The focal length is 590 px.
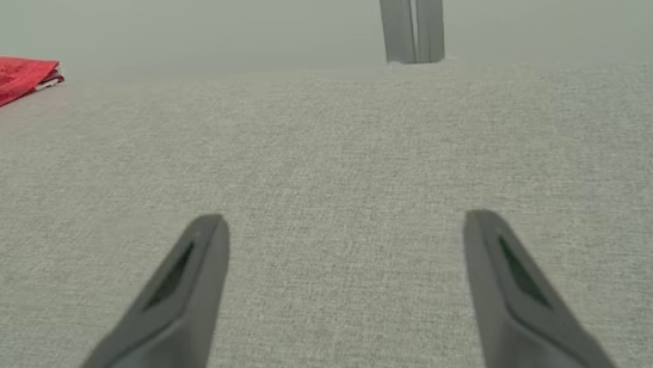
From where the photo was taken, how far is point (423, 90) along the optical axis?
0.400 meters

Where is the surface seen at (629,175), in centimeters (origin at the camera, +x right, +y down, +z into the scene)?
(14.6, -0.4, 28.4)

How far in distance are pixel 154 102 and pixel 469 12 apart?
41.6cm

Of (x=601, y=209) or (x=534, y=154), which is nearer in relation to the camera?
(x=601, y=209)

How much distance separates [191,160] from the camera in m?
0.358

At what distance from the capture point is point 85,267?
293 millimetres

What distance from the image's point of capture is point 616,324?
0.217m

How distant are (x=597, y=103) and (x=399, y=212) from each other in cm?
15.1

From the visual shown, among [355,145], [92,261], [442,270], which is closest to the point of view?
[442,270]

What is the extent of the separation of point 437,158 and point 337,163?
5.5 cm

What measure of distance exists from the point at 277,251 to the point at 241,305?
3.3 centimetres

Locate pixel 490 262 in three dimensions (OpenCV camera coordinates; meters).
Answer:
(0.026, 0.012, 0.094)

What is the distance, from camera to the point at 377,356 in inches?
8.72

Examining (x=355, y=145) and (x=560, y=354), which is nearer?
(x=560, y=354)

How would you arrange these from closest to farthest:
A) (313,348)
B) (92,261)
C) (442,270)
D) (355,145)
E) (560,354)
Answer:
1. (560,354)
2. (313,348)
3. (442,270)
4. (92,261)
5. (355,145)

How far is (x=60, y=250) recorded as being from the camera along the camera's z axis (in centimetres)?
30.8

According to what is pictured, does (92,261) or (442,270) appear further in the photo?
(92,261)

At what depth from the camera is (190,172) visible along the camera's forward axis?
348 mm

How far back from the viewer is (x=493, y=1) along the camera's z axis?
2.260 feet

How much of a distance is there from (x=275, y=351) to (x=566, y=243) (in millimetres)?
131

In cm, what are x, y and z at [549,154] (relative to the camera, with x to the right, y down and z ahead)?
(11.6, -1.5, 30.8)

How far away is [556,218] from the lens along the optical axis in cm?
26.7

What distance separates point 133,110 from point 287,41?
0.376 m
